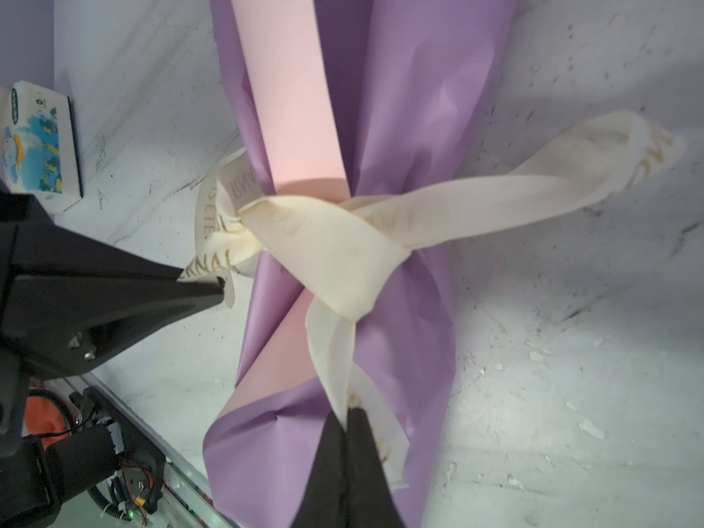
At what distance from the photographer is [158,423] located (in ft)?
1.103

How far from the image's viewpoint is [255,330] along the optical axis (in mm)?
143

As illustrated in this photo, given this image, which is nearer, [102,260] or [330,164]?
[330,164]

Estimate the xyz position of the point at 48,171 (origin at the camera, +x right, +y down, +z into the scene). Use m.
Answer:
(-0.399, -0.114, 0.372)

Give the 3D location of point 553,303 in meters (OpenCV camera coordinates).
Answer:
(0.097, 0.018, 0.147)

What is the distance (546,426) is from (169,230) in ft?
1.125

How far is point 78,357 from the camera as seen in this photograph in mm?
134

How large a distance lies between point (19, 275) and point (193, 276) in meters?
0.059

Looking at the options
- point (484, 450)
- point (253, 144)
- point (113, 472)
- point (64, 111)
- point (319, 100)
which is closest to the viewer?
point (319, 100)

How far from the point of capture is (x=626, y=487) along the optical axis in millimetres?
139

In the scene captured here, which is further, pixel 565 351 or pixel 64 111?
pixel 64 111

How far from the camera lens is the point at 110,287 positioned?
12.1 centimetres

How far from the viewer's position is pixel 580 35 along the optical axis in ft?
0.442

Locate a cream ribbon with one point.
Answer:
(338, 242)

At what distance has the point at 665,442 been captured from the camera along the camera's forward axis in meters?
0.131

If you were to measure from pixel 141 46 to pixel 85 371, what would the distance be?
1.101 feet

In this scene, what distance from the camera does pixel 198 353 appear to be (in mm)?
290

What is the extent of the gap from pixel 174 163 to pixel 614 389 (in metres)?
0.367
